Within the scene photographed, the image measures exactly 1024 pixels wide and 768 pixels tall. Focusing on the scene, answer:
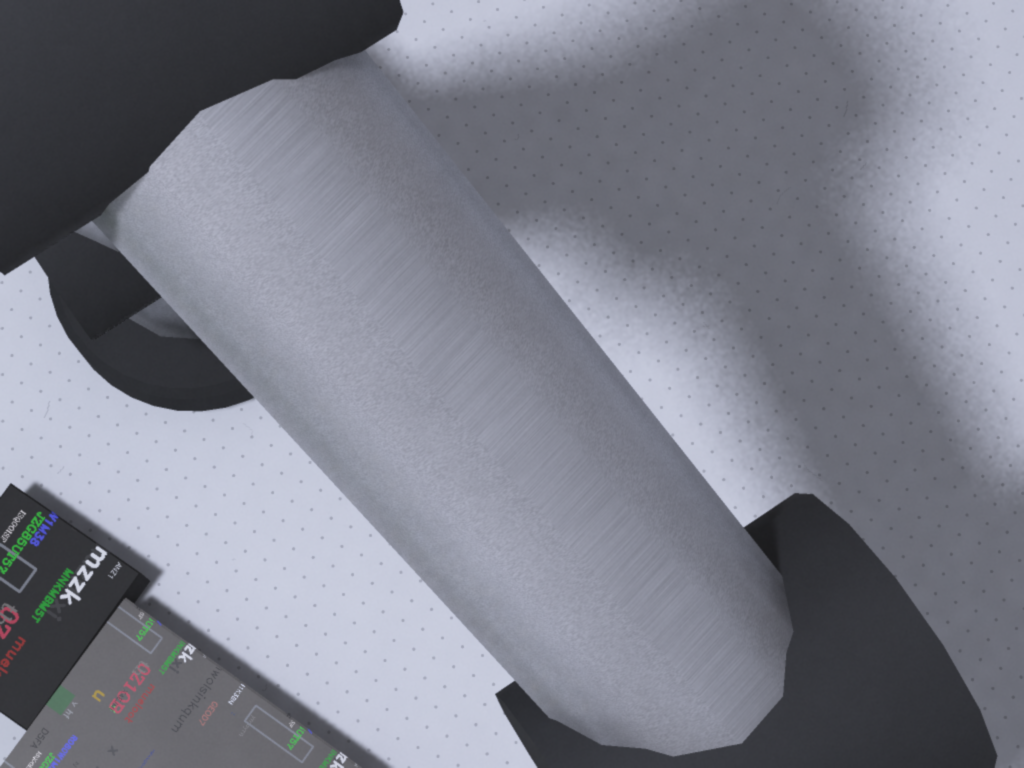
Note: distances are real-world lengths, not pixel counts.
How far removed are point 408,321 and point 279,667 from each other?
525 millimetres

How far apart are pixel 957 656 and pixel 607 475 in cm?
50.4

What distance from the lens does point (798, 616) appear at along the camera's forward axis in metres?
0.618

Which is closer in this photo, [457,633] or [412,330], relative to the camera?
[412,330]

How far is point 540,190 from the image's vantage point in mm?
1075

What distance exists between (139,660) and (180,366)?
0.128 meters

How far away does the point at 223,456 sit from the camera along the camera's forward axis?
1049 millimetres

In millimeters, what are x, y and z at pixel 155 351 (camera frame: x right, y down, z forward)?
(-155, -14, 1023)

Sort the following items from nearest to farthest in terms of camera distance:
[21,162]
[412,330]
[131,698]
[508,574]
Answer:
[21,162] → [412,330] → [508,574] → [131,698]

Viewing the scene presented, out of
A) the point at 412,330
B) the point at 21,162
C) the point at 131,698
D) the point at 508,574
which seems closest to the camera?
the point at 21,162

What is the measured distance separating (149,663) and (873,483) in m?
0.327

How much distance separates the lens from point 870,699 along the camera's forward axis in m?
0.611

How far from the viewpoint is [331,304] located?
0.522m

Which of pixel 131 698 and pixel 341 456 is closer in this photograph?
pixel 341 456

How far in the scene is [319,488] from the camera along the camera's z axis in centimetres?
104.6

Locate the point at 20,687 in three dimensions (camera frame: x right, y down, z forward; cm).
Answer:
(-20.9, 12.9, 100.0)

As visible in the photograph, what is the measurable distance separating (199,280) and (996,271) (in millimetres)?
620

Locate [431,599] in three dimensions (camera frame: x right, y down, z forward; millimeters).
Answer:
(-35, 95, 1036)

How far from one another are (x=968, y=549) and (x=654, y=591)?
19.23 inches

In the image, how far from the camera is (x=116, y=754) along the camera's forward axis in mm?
991

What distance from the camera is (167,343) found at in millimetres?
1024

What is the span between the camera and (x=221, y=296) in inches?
20.55

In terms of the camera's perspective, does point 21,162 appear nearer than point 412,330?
Yes
